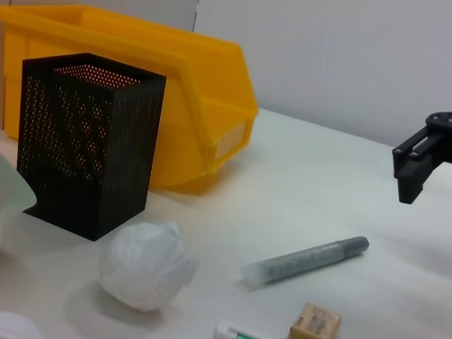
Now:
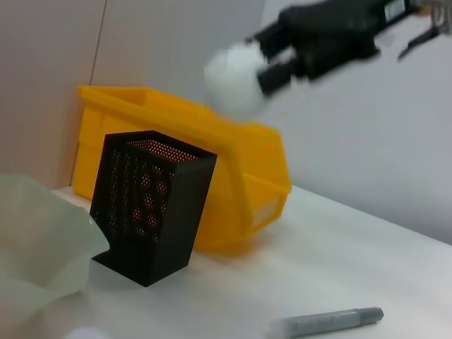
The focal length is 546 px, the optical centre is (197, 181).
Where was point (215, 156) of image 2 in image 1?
[163, 78]
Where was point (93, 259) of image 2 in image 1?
[24, 213]
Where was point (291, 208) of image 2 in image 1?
[259, 133]
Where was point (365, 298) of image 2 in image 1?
[346, 227]
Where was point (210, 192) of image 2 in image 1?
[164, 123]
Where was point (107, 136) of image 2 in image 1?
[25, 62]
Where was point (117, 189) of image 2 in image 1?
[45, 127]
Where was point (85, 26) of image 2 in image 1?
out of view
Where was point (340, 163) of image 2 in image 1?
[309, 80]
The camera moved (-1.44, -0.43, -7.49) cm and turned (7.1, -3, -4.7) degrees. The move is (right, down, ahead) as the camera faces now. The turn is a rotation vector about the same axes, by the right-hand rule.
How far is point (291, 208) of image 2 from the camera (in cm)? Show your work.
In image 1: (259, 133)
Lens distortion: small
Without the rotation = (259, 133) rotated by (-7.1, 3, 4.7) degrees = (289, 207)
Disparity in x = 289 - 291 = -2 px, too small to triangulate
Estimated depth ≈ 79.1 cm
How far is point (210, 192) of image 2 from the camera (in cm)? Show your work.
In image 1: (164, 123)
Lens distortion: small
Without the rotation = (164, 123) rotated by (-7.1, 3, 4.7) degrees = (195, 190)
Disparity in x = 195 - 210 = -15 px
Pixels from centre = 195 - 197 = -2 px
Depth = (focal length · move right - pixels from centre · move ahead) / disparity = (546 · (-1.44) - (-2) · (-7.49)) / (-15) = (-786.24 - 14.98) / (-15) = -801.22 / (-15) = 53.4 cm
